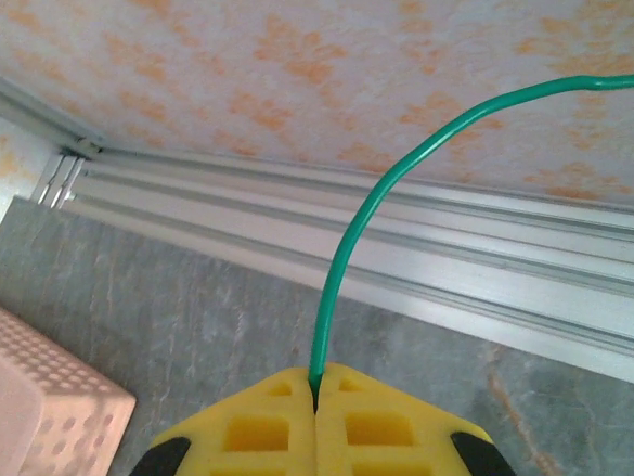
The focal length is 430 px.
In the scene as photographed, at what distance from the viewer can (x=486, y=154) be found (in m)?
0.261

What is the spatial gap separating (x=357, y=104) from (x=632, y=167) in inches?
6.05

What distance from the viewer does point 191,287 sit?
0.335 m

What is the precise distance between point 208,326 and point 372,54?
0.219 metres

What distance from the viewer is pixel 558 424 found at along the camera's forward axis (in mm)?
206

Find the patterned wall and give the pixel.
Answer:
(235, 46)

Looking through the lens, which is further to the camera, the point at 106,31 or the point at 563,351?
the point at 106,31

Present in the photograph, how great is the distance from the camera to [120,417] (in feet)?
1.010

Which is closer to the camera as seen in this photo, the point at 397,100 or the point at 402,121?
the point at 397,100

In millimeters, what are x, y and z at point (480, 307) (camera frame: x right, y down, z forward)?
(97, 41, 253)

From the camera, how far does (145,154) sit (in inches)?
18.20

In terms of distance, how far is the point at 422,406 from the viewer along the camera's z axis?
0.240ft

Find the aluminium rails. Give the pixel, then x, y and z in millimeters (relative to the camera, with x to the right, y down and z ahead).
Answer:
(289,203), at (-22, -28, 346)

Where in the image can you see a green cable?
(356, 226)

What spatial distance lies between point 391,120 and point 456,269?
0.101 meters

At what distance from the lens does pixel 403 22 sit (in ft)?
0.581

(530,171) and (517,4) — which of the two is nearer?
(517,4)

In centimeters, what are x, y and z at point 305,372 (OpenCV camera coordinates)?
(-0.2, 2.7, 8.7)

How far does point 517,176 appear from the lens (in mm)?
273

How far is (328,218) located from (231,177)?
0.116m
